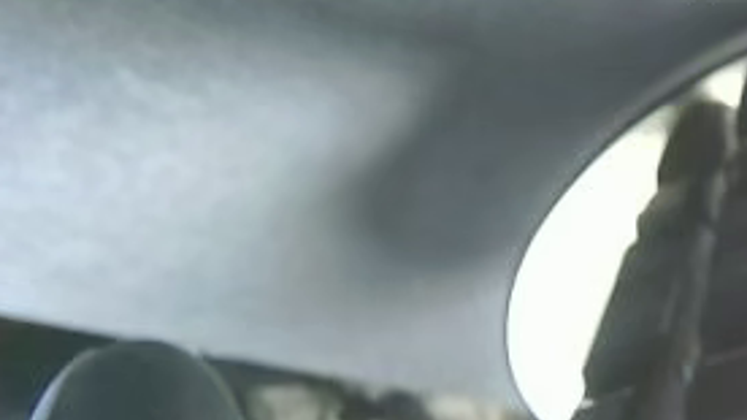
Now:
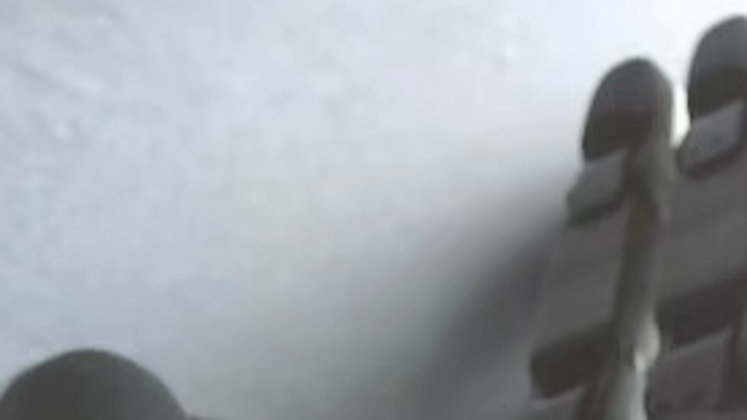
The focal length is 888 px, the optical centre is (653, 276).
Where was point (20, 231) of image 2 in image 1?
[278, 238]
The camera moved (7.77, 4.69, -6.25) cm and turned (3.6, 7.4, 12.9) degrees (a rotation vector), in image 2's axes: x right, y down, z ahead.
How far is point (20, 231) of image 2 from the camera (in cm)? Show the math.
Same point in image 1: (278, 238)
Lens distortion: small
With the camera's turn undone = (278, 238) rotated by (-3.6, -7.4, -12.9) degrees = (142, 397)
Parallax in y = 397 − 231 = 166 px
Pixels from centre = 397 − 276 = 121 px
Depth = (focal length × move down − pixels from centre × move ahead) / parallax = (888 × 4.69 − 121 × (-6.25)) / 166 = (4164.72 − (-756.25)) / 166 = 4920.97 / 166 = 29.6 cm
